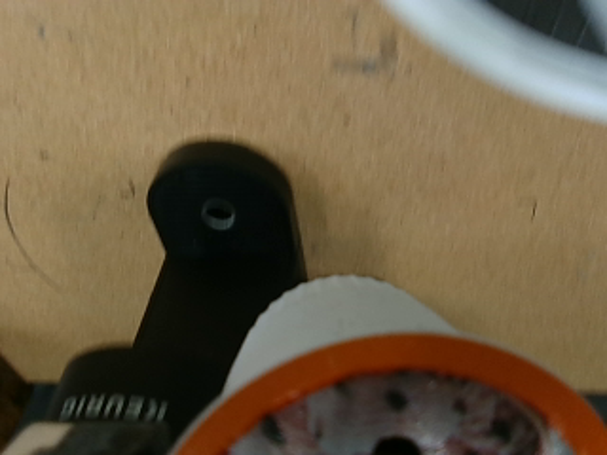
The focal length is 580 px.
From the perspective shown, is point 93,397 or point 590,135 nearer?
point 93,397

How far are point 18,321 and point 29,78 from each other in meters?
0.35

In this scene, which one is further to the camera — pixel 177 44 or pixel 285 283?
pixel 285 283

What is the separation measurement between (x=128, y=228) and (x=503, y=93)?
1.146 feet

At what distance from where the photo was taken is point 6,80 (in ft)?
1.45

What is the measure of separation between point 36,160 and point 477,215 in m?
0.38

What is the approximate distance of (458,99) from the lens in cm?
41.4

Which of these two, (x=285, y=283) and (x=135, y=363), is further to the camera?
(x=285, y=283)

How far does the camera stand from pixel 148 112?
448mm

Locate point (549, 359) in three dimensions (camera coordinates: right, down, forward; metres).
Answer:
(0.255, 0.144, 0.633)

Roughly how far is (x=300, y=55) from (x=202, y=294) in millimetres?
211

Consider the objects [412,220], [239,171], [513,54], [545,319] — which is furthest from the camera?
[545,319]

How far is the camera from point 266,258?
1.670 feet

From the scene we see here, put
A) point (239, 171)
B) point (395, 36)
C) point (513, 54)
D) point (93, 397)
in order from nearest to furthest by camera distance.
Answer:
point (513, 54)
point (93, 397)
point (395, 36)
point (239, 171)

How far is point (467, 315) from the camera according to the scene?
0.59 m

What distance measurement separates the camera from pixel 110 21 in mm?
398

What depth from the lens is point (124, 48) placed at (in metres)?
0.41

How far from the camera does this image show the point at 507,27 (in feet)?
0.62

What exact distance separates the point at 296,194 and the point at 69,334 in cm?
37.1

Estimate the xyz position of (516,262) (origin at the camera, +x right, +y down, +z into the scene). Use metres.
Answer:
(0.185, 0.033, 0.529)

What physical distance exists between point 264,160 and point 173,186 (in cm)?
7.5

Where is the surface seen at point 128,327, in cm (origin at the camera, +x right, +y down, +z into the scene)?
(-21.2, 11.5, 66.6)

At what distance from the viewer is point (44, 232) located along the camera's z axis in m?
0.56
